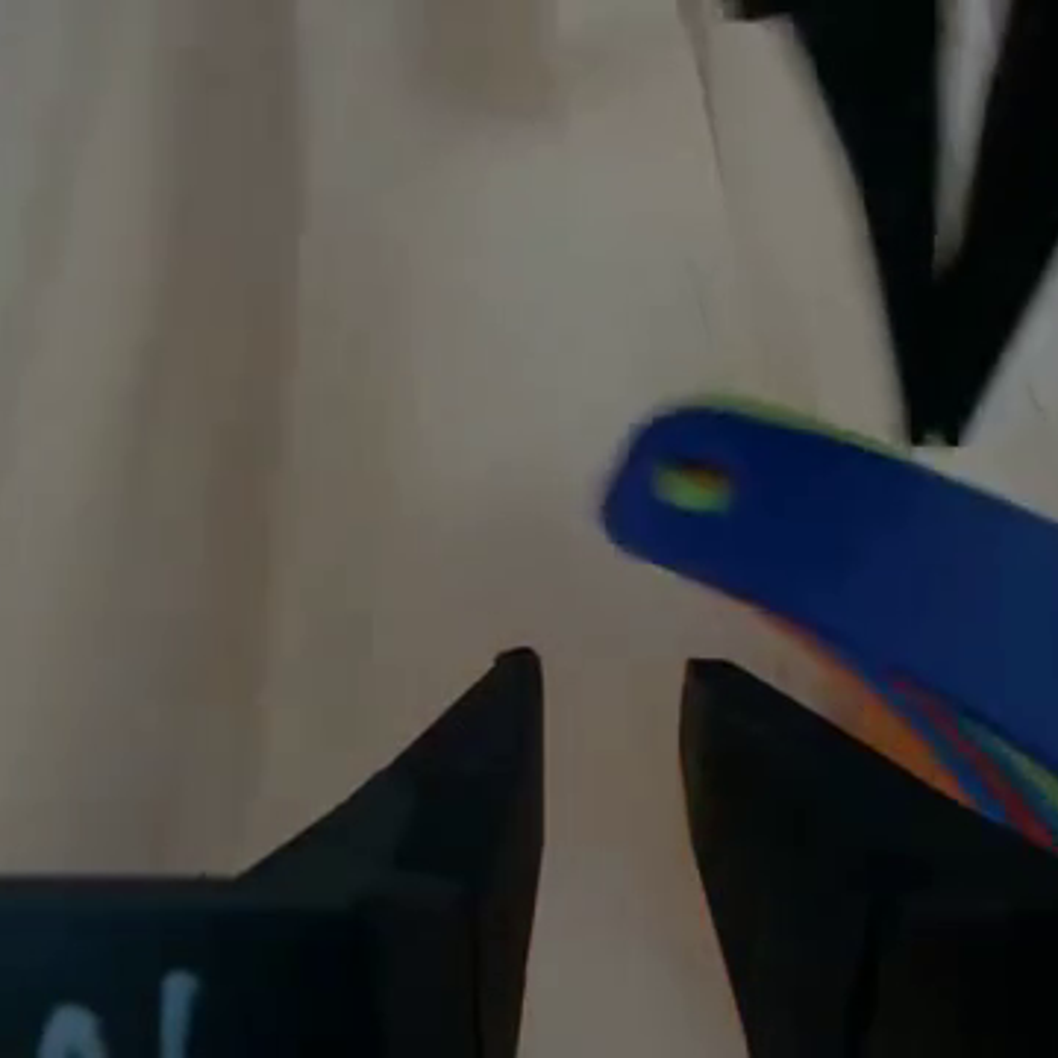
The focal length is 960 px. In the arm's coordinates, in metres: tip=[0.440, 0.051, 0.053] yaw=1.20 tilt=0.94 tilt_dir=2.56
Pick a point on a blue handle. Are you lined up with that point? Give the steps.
Blue handle: at (921, 589)
Where the gripper would land if it went straight down: (506, 840)
Gap right in the image ≈ 0.037 m
Gap up in the image ≈ 0.017 m
Image right, in the arm's axes = (cos(yaw), sin(yaw)) = (cos(1.20), sin(1.20)) = (0.362, 0.932)
Image up, in the arm's axes = (-sin(yaw), cos(yaw)) = (-0.932, 0.362)
Move = gap right × image right + gap up × image up = 0.037 × (0.362, 0.932) + 0.017 × (-0.932, 0.362) = (-0.002, 0.041) m
Goal = tip + move = (0.440, 0.051) + (-0.002, 0.041) = (0.438, 0.092) m
Distance to move = √((-0.002)² + 0.041²) = 0.041 m
Lined up (within 0.02 m)? 0.041 ≥ 0.02, so no
